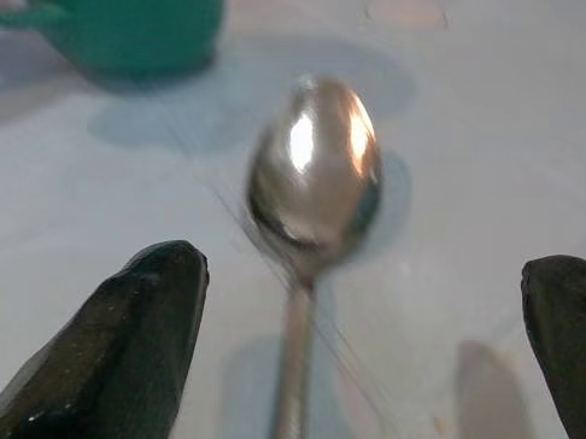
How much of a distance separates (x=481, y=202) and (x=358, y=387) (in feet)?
0.280

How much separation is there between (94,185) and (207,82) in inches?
3.16

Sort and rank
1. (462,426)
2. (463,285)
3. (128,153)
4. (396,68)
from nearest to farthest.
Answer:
1. (462,426)
2. (463,285)
3. (128,153)
4. (396,68)

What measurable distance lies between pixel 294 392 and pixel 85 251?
8.1 cm

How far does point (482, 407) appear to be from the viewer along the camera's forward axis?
0.383 feet

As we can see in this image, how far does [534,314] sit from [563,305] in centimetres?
1.2

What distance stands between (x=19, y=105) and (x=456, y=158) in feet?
0.599

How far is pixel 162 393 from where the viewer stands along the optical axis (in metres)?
0.078

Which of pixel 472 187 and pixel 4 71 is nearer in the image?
pixel 472 187

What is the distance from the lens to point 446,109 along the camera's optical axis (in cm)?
21.4

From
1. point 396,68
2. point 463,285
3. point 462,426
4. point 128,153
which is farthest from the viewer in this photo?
point 396,68

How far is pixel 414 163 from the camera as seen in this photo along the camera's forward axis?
0.183m

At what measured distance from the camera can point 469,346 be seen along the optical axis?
0.128 m

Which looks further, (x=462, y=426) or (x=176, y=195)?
(x=176, y=195)

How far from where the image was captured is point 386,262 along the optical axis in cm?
14.8

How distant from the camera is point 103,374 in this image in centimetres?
6.2

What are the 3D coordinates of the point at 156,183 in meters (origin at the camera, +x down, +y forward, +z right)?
(-0.013, 0.177, -0.049)

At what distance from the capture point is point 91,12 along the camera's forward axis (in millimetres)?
193

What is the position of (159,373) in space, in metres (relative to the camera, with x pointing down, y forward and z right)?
(0.024, 0.077, -0.021)

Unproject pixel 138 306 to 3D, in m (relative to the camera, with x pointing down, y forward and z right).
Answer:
(0.013, 0.072, -0.023)

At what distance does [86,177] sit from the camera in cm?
18.0

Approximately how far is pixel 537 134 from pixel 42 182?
19.4cm
